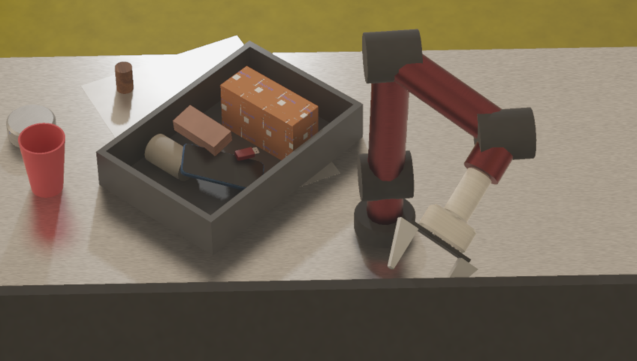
Q1. Relative to the camera, is the block near (x=202, y=130) nearer than the spot at pixel (x=309, y=43)? Answer yes or no.
A1. yes

Q2. What is the true 3D distance from the phone near (x=219, y=168) to the box near (x=267, y=113)? I need it in m.
A2. roughly 0.12 metres

Q3. I want to know how far the cylinder near (x=165, y=155) is from the camera. I need it in m.
A3. Its depth is about 3.87 metres.

Q4. What distance is the phone near (x=219, y=168) from the camera at? I need it in m.
A4. Around 3.85 metres.

Q5. Is it the spot at pixel (x=35, y=309) or the box near (x=267, y=113) that's closer to the camera?
A5. Closer: the spot at pixel (x=35, y=309)

